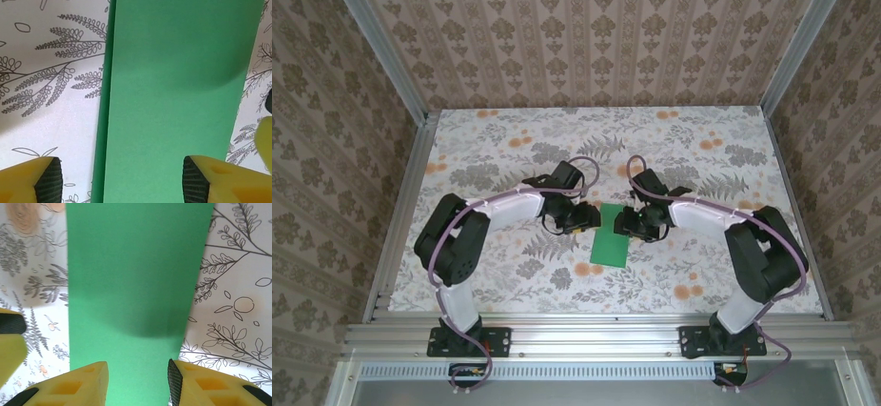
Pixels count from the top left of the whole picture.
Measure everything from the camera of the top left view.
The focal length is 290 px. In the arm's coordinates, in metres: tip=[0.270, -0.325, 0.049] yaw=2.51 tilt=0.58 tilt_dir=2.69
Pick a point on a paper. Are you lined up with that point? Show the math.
Paper: at (189, 32)
Going straight down, the gripper lands at: (77, 122)
Offset right in the image ≈ 0.059 m
Offset up in the image ≈ 0.030 m
Image right, in the arm's axes = (cos(yaw), sin(yaw)) = (cos(2.51), sin(2.51)) = (-0.807, 0.590)
Image up, in the arm's axes = (-sin(yaw), cos(yaw)) = (-0.590, -0.807)
Move = offset right × image right + offset up × image up = 0.059 × (-0.807, 0.590) + 0.030 × (-0.590, -0.807) = (-0.065, 0.011) m
Target = tip + move = (0.270, -0.325) + (-0.065, 0.011) = (0.205, -0.314) m
Distance to move = √((-0.065)² + 0.011²) = 0.066 m
Lined up (within 0.02 m)? 0.066 ≥ 0.02, so no
